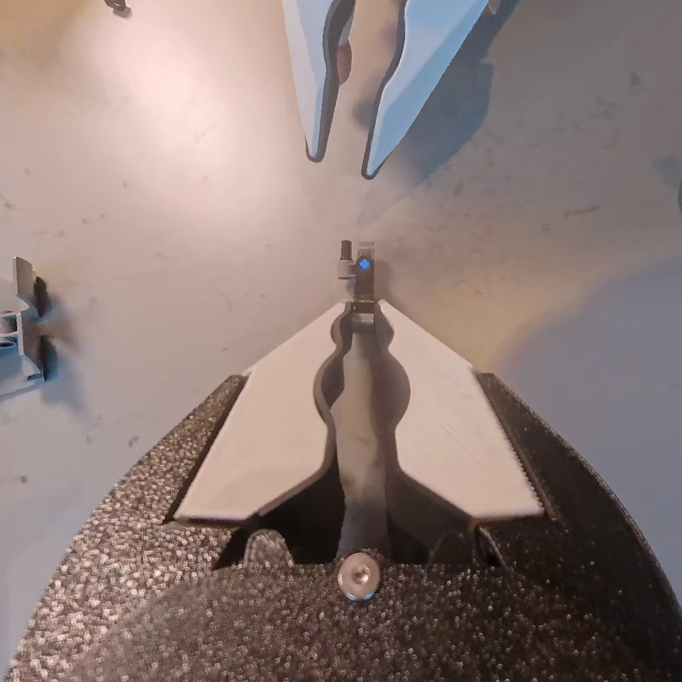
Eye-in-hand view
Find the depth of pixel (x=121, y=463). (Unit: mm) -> 164 millimeters
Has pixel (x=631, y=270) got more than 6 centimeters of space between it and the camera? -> yes
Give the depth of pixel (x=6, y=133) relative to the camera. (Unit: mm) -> 222 millimeters
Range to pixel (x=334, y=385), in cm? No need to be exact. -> 10 centimeters
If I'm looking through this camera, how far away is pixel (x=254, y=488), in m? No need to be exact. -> 0.07 meters
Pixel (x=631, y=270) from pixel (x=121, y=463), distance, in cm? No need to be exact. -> 23 centimeters
